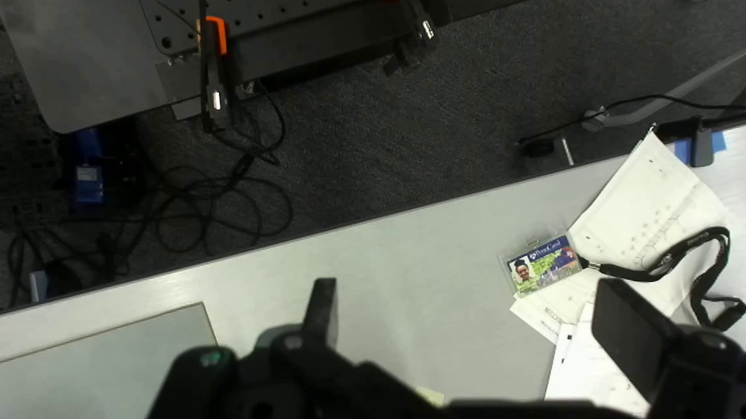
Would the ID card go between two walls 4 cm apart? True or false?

false

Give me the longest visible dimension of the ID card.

8.8 cm

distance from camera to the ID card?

63.0 cm

